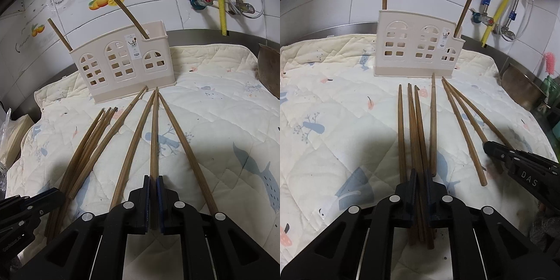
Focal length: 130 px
Q: distance camera the holder seen at (121,62)
Use m.
A: 0.220 m or so.
Q: Estimate the camera's range to the steel counter seen at (195,36). Use m.
A: 0.255 m or so.
Q: Quick one: depth of the single chopstick seen at (155,133), in m?
A: It's about 0.165 m away.
Q: I'm trying to tell which is farther from the camera, the quilted mat seen at (249,120) or pixel (236,79).
A: That would be pixel (236,79).
Q: What's the distance from my viewpoint to pixel (237,76), in m?
A: I'd say 0.225 m.
Q: How far does the camera sit from pixel (52,111), in m?
A: It's roughly 0.367 m from the lens.
Q: how far away is pixel (225,97) from the camera in this shot
Use m.
A: 0.183 m, roughly.
Q: I'm wondering how far pixel (252,82) is from the steel counter seen at (195,36). Use m.
A: I get 0.194 m.
